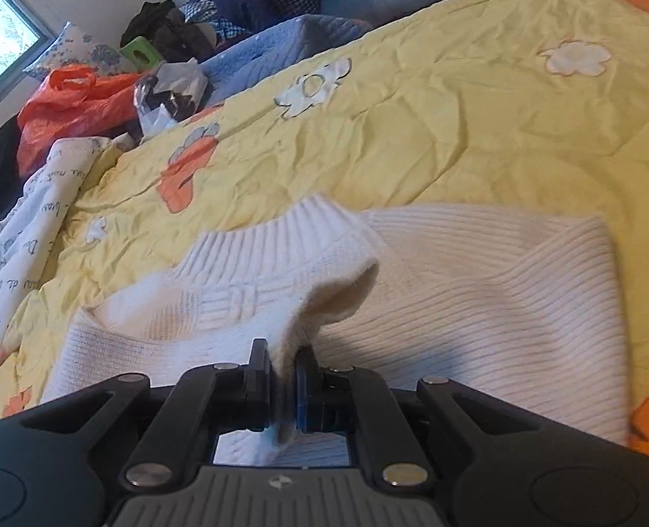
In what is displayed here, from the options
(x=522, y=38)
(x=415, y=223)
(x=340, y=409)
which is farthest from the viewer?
(x=522, y=38)

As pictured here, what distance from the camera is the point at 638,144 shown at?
21.0 centimetres

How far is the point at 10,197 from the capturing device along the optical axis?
34.45 inches

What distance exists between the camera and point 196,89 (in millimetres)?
745

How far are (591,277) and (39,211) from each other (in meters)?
0.720

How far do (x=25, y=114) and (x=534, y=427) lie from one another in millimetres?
1153

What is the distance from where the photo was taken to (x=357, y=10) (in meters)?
1.361

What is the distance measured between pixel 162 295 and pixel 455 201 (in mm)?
249

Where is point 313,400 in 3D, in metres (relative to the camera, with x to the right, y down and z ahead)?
(-0.002, 0.030, 0.092)

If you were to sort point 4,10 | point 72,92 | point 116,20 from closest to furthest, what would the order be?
point 72,92
point 4,10
point 116,20

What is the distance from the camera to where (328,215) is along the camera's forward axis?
1.019 feet

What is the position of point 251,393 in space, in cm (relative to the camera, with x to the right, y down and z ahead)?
(-1.6, 3.0, 9.6)

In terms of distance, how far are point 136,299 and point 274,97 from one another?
293 millimetres

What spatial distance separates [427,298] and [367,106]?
0.746 ft

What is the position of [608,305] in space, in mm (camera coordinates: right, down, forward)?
(127, 20, 164)

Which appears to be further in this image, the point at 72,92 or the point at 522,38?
the point at 72,92

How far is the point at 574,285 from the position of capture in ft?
0.583

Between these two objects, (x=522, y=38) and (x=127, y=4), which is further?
(x=127, y=4)

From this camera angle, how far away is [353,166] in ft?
1.138

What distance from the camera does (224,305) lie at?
32.4 cm

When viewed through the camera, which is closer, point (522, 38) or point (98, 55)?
point (522, 38)

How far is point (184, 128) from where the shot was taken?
0.629 metres

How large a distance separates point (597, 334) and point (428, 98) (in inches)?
9.77
